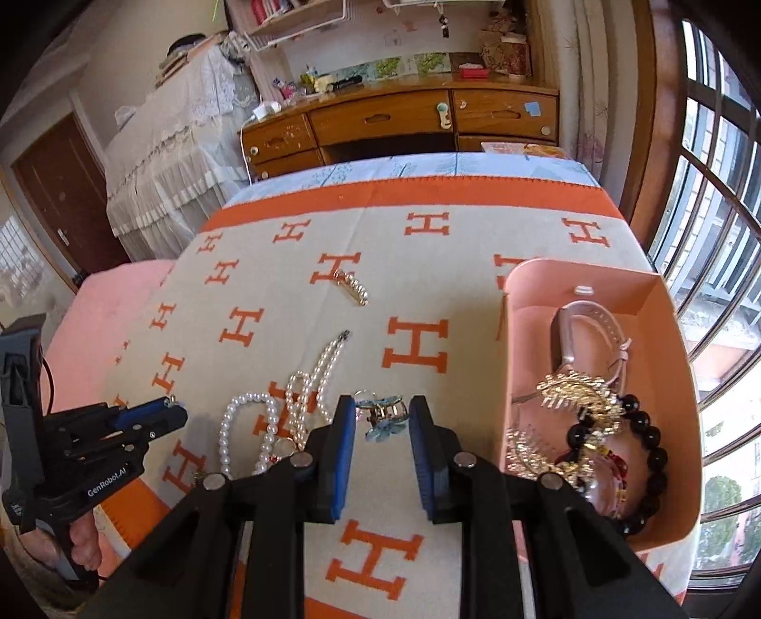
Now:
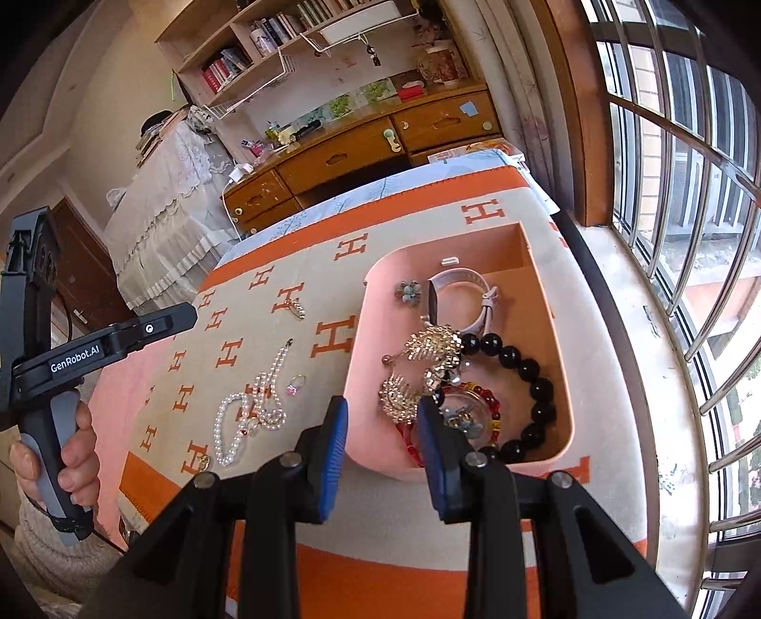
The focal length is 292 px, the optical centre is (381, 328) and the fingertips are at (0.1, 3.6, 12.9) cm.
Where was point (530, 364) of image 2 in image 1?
[655, 432]
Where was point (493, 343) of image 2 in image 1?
[633, 407]
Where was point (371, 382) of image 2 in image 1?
[506, 427]
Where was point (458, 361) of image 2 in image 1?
[617, 428]
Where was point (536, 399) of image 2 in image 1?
[652, 470]
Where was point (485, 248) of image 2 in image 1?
[616, 288]
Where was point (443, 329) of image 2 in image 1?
[597, 383]
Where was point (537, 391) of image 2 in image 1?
[655, 461]
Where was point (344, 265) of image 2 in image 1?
[420, 246]
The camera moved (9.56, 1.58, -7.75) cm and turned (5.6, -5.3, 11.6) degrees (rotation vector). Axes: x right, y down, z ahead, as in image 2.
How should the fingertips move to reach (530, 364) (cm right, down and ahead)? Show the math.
Match in image 1: (655, 432)
Lens distortion: too large to triangulate
Depth by eye ≈ 16.5 cm
Right of the camera ≈ 9.3 cm
Down from the camera ≈ 2.2 cm
Offset = (right, down, depth) − fingertips = (9.3, 2.2, 16.5) − (0.1, 3.6, 12.9) = (9.2, -1.4, 3.6) cm
Between the fingers? no
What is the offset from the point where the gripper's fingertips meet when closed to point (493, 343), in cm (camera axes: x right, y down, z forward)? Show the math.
Match in image 1: (633, 407)
Lens distortion: too large to triangulate
Depth by eye ≈ 17.9 cm
Right of the camera ≈ 7.3 cm
Down from the camera ≈ 1.0 cm
Offset = (right, down, depth) − fingertips = (7.3, 1.0, 17.9) − (0.1, 3.6, 12.9) = (7.2, -2.6, 5.0) cm
Between the fingers? no
